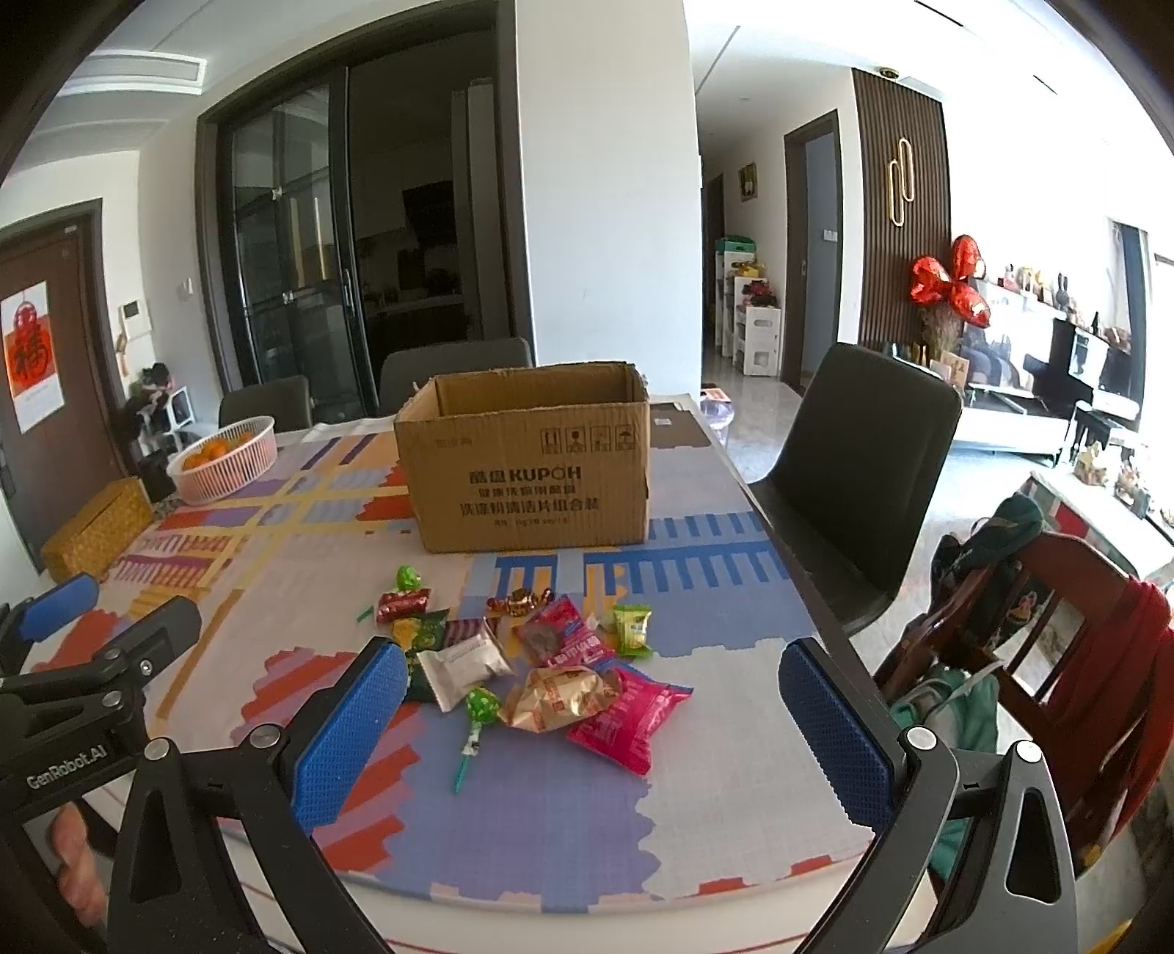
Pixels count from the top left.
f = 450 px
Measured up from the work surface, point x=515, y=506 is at 56 mm.
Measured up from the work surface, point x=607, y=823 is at 0 mm.
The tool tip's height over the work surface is 172 mm.
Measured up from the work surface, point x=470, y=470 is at 98 mm.
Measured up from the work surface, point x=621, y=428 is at 130 mm.
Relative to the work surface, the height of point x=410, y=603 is 16 mm.
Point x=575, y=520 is 37 mm above the work surface.
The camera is 270 mm above the work surface.
